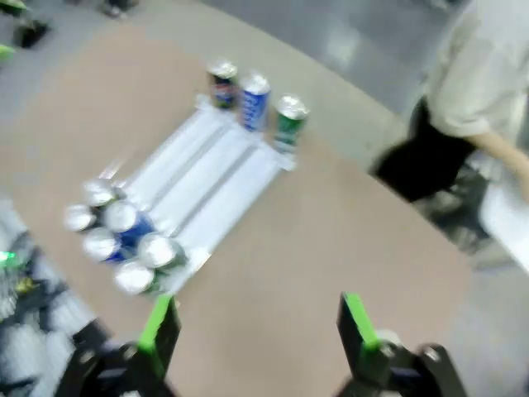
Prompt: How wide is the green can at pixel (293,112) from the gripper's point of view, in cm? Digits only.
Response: 4.6

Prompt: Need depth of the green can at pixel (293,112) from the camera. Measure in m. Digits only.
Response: 0.494

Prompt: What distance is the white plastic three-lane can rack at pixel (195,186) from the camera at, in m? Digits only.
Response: 0.577

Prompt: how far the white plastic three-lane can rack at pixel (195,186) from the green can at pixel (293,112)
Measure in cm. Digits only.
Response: 23.5

